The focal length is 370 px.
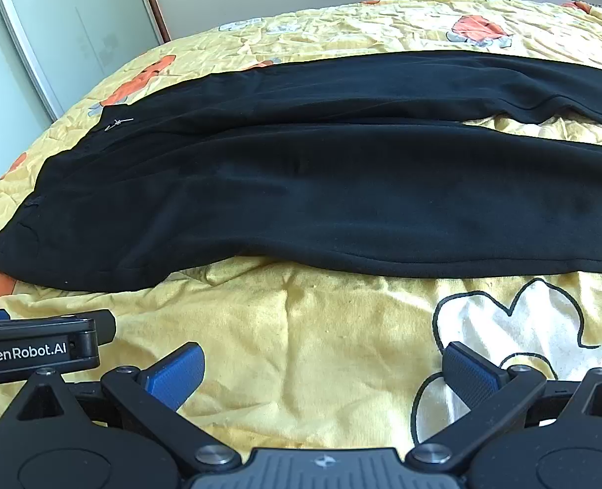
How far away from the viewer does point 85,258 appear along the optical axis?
0.243m

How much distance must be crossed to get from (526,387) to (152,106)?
1.591 ft

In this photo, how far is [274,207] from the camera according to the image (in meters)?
0.240

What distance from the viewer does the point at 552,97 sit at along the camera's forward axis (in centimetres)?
26.2

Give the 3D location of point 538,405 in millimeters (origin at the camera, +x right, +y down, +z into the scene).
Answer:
(58, 39, 71)

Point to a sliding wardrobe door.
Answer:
[57,17]

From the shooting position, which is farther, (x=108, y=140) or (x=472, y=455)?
(x=108, y=140)

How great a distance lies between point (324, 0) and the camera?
130.1 centimetres

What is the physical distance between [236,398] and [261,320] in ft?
0.137

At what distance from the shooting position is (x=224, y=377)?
16.5cm

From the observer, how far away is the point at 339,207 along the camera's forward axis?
23.1cm

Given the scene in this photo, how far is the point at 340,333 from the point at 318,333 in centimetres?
1.1

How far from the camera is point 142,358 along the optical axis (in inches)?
6.92

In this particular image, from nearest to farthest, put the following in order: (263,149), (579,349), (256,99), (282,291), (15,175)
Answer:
1. (579,349)
2. (282,291)
3. (263,149)
4. (256,99)
5. (15,175)

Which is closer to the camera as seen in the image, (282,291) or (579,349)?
(579,349)

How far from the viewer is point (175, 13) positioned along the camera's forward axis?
54.90 inches

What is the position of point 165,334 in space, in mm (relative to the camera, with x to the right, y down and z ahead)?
(-72, 47, 182)

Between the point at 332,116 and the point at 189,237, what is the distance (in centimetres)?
16.3
